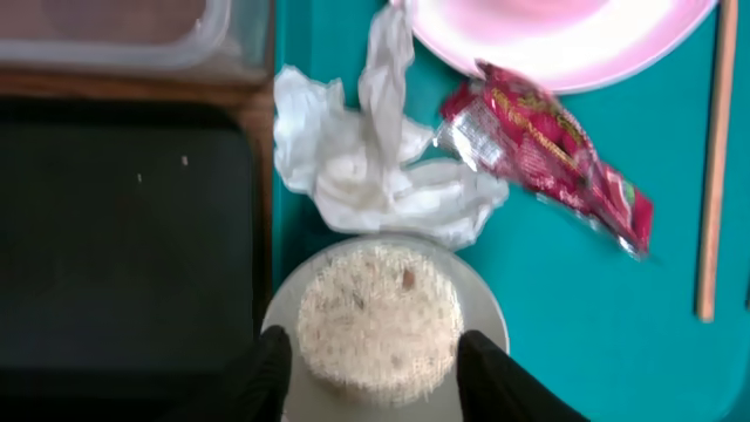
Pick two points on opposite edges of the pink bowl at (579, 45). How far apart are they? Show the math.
True span ~ 12.1 cm
Opposite edges: (428, 46), (674, 46)
Apparent span = 674 - 428 = 246 px
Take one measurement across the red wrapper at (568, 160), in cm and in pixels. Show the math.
True span ~ 13.0 cm
Opposite edges: (450, 97), (651, 205)
Apparent span = sqrt((651 - 450)**2 + (205 - 97)**2) = 228 px
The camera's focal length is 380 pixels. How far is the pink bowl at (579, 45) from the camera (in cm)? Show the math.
Depth = focal length * true span / apparent span = 380 * 12.1 / 246 = 18.7 cm
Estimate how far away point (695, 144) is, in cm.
21.3
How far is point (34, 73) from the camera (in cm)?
21.1
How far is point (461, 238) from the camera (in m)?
0.184
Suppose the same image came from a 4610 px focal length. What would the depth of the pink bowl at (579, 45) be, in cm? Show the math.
Depth = focal length * true span / apparent span = 4610 * 12.1 / 246 = 226.8 cm
